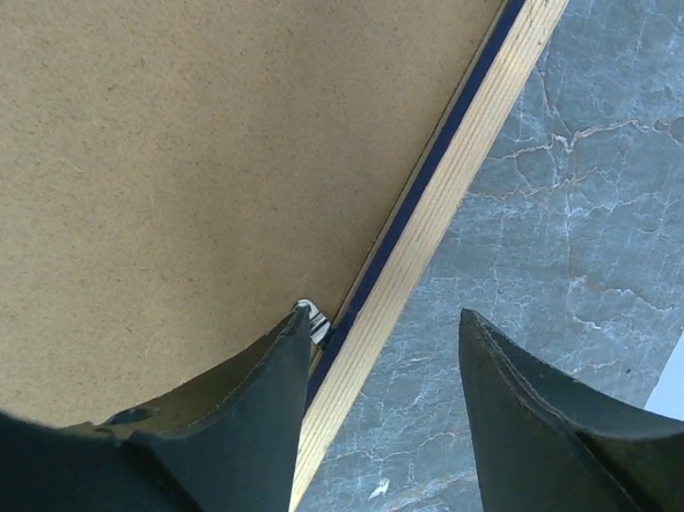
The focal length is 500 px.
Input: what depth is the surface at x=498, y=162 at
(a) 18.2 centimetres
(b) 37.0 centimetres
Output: a
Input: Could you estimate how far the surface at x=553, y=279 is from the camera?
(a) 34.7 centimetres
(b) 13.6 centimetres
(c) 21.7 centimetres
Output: c
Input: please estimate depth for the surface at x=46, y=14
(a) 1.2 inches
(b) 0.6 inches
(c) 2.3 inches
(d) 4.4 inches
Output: d
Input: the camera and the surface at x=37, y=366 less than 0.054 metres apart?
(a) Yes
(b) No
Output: b
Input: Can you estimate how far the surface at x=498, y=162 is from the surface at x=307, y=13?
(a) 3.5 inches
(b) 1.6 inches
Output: a
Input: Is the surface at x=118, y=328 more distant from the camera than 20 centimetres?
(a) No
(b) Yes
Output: a
